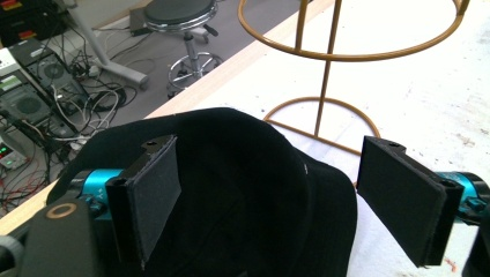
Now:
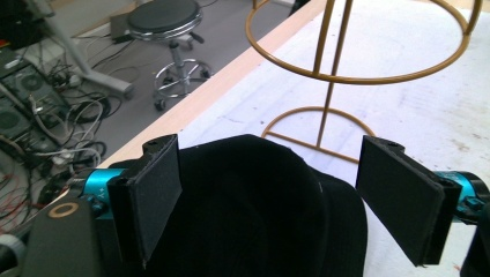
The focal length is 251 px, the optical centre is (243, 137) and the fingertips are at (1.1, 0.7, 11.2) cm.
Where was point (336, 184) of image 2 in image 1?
[328, 170]
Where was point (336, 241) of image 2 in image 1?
[321, 225]
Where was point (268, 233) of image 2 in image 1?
[247, 208]
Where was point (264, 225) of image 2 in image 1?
[242, 199]
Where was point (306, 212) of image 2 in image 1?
[287, 190]
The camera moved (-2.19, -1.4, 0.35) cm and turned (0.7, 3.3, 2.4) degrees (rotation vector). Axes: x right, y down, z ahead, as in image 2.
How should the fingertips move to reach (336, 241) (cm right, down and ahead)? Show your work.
Match in image 1: (321, 225)
Lens distortion: small
Corrected for the turn = (321, 225) rotated by (-0.7, -3.3, -2.4) degrees = (309, 224)
Shift in x = 309 - 336 = -27 px
Pixels from centre = 309 - 243 = 66 px
Depth = (focal length × move right - pixels from centre × move ahead) / shift = (251 × (-2.19) - 66 × 0.35) / (-27) = (-549.69 - 23.1) / (-27) = -572.79 / (-27) = 21.2 cm
Right of the camera = (x - centre x) × depth / focal length = (336 - 243) × 21.2 / 251 = 7.9 cm
Down from the camera = (y - centre y) × depth / focal length = (241 - 137) × 21.2 / 251 = 8.8 cm
From the fingertips = (right, down, depth) - fingertips = (7.9, 8.8, 21.2) - (1.1, 0.7, 11.2) = (6.8, 8.1, 10.0) cm
Would the fingertips close on that exact spot? no
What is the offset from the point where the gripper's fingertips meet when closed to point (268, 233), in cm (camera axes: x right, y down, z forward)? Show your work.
Match in image 1: (247, 208)
Lens distortion: small
Corrected for the turn = (247, 208) rotated by (-0.7, -3.3, -2.4) degrees = (236, 211)
Shift in x = 236 - 268 = -32 px
Pixels from centre = 236 - 243 = -7 px
Depth = (focal length × move right - pixels from centre × move ahead) / shift = (251 × (-2.19) - (-7) × 0.35) / (-32) = (-549.69 - (-2.45)) / (-32) = -547.24 / (-32) = 17.1 cm
Right of the camera = (x - centre x) × depth / focal length = (268 - 243) × 17.1 / 251 = 1.7 cm
Down from the camera = (y - centre y) × depth / focal length = (233 - 137) × 17.1 / 251 = 6.5 cm
From the fingertips = (right, down, depth) - fingertips = (1.7, 6.5, 17.1) - (1.1, 0.7, 11.2) = (0.6, 5.8, 5.9) cm
Would the fingertips close on that exact spot? no
